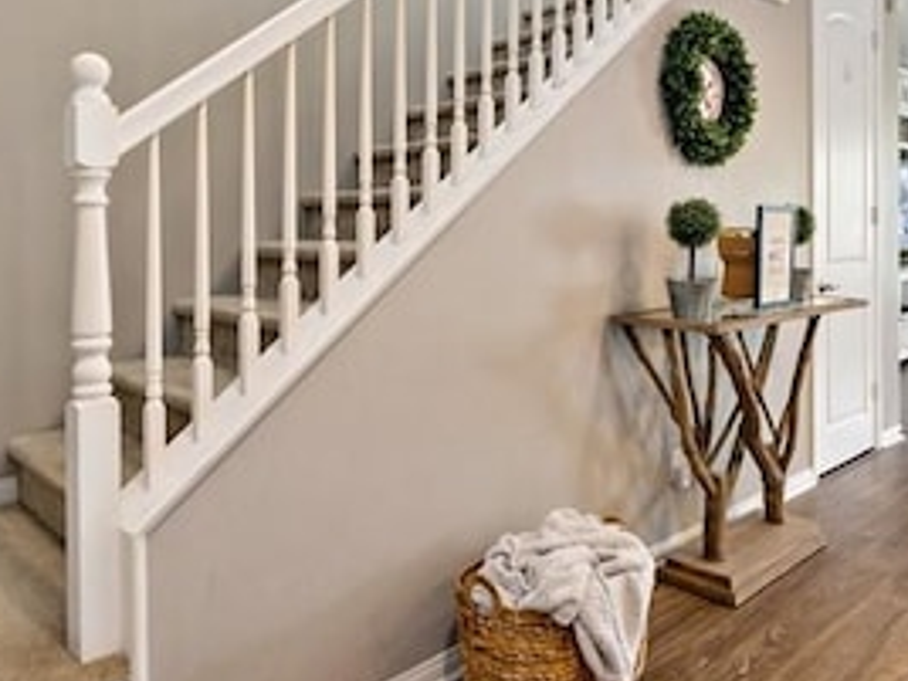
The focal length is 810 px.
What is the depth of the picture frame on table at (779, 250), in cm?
292.2
